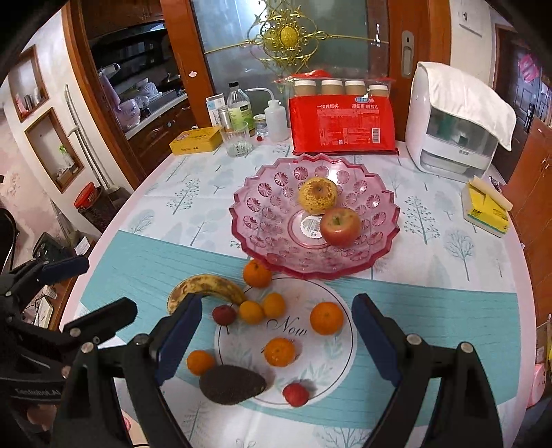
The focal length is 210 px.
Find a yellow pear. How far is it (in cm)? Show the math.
Pixel: (317, 195)
Endpoints: (298, 196), (337, 196)
Size in pixels = 337 - 298 = 39 px
Actual size: about 7.0 cm
Depth = focal length * actual size / size in pixels = 210 * 7.0 / 39 = 37.7 cm
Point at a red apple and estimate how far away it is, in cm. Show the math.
Pixel: (340, 226)
Endpoints: (335, 246), (346, 207)
Size in pixels = sqrt((346 - 335)^2 + (246 - 207)^2) = 41 px
Actual size: about 6.2 cm
Depth = focal length * actual size / size in pixels = 210 * 6.2 / 41 = 31.8 cm
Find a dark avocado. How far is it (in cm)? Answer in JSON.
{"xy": [231, 384], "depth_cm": 20.0}
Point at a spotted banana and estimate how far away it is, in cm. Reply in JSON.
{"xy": [210, 284], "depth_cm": 30.7}
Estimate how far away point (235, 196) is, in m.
0.36
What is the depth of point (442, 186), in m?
0.41
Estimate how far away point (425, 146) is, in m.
0.38
